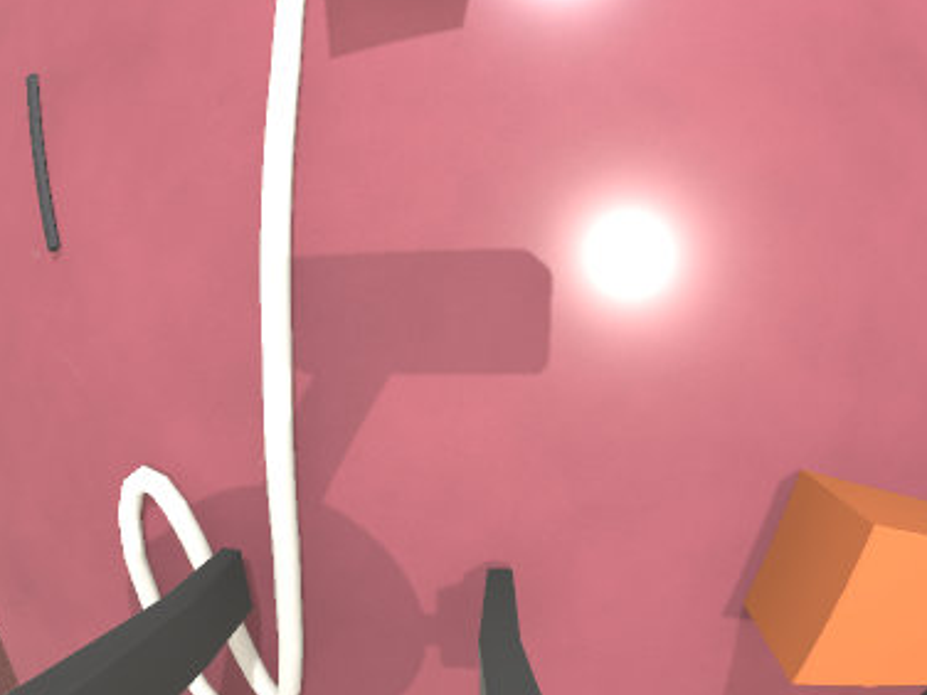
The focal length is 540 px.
Relative to the gripper's current aim, how far over and up or down is the driver bit @ column 40, row 163?
Left by 100 millimeters; up by 116 millimeters

Is pixel column 107, row 329 beyond where the jaws end up after a 20 millimeters advance along their pointing direction? (Y/N)
N

Let me know the depth of the driver bit @ column 40, row 163.
108 millimeters

How far am I from the block @ column 893, row 587, measured at the fingertips?
121 millimeters

Please say if pixel column 107, row 329 is on the left or right of the tool.
Left

